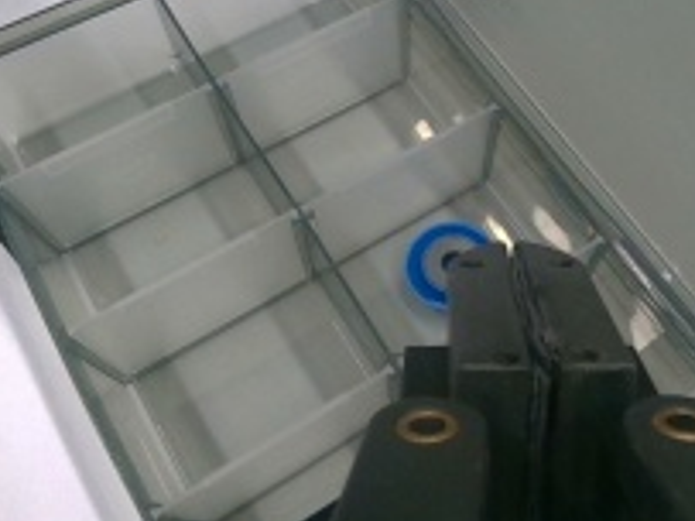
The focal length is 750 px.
Query: Which is farther away in this picture, the surface at 679,505 or the surface at 515,128?
Result: surface at 515,128
Query: Straight-line distance, the surface at 374,11 to the surface at 515,128? Give it in metres. Number only.
Result: 0.057
Query: I'd like the distance from the camera to the surface at 374,11. Give it in metres. Number only.
Result: 0.224
Query: Of the surface at 124,351 and the surface at 665,59, which sits deeper in the scene?
Result: surface at 665,59
Query: how about the surface at 631,471, is it farther than 0.09 m from the camera
Result: no
Query: Checking: how far is the surface at 275,368 from my camera right now? Give it in metres. Number only.
Result: 0.223
Query: Can you estimate how far the surface at 275,368 is from the surface at 124,351? Give it in metres. Number only.
Result: 0.042
